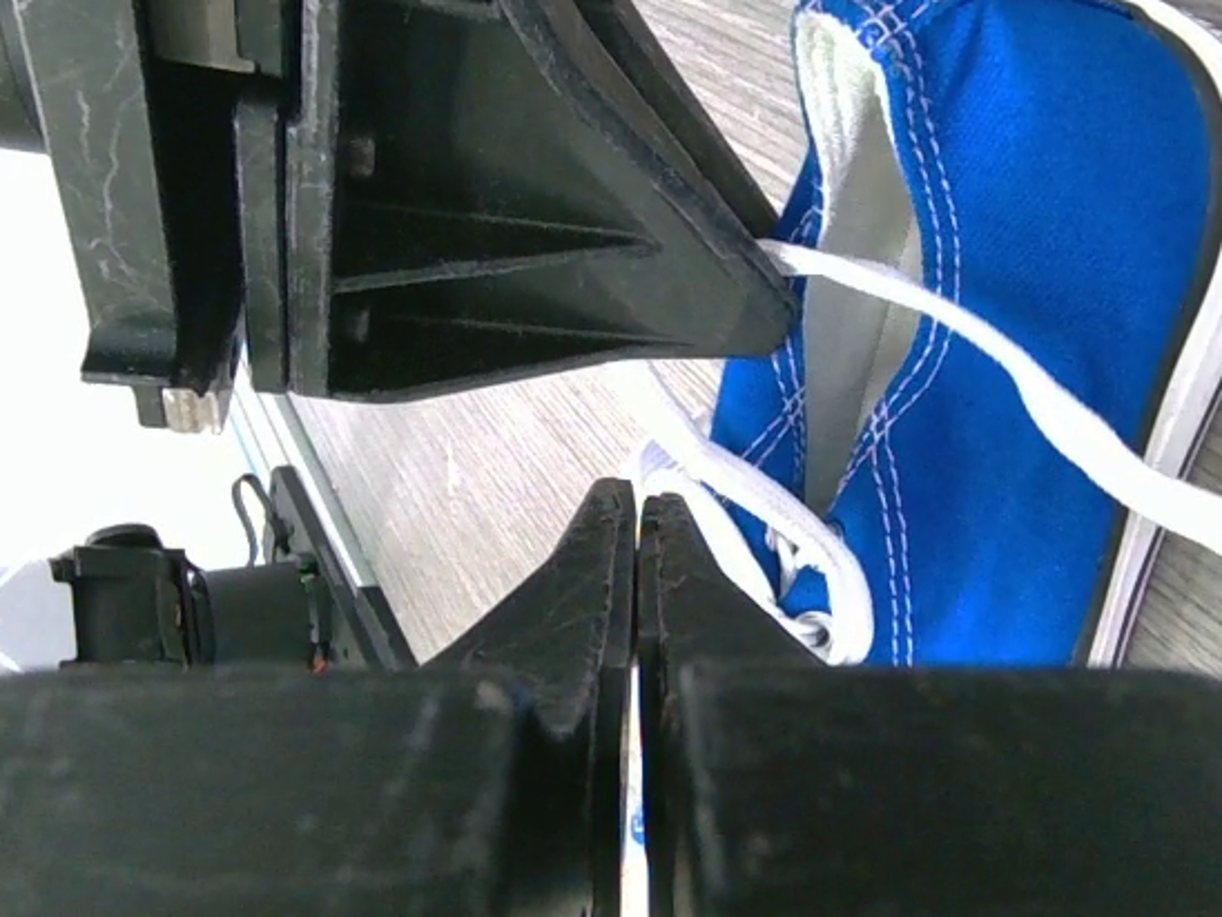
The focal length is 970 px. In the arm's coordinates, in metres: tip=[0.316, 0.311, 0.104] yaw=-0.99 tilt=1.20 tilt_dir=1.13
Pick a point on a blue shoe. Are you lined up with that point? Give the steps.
Blue shoe: at (1051, 157)
Spot straight below the gripper: (762, 496)
Offset right in the image ≈ 0.046 m
Offset up in the image ≈ 0.051 m
Image right, in the arm's axes = (cos(yaw), sin(yaw)) = (cos(-0.99), sin(-0.99)) = (0.549, -0.836)
Image up, in the arm's axes = (-sin(yaw), cos(yaw)) = (0.836, 0.549)
Move = offset right × image right + offset up × image up = 0.046 × (0.549, -0.836) + 0.051 × (0.836, 0.549) = (0.068, -0.010) m
Goal = tip + move = (0.316, 0.311) + (0.068, -0.010) = (0.384, 0.301) m
Distance to move = √(0.068² + (-0.010)²) = 0.069 m
Lined up (within 0.02 m)? 0.069 ≥ 0.02, so no
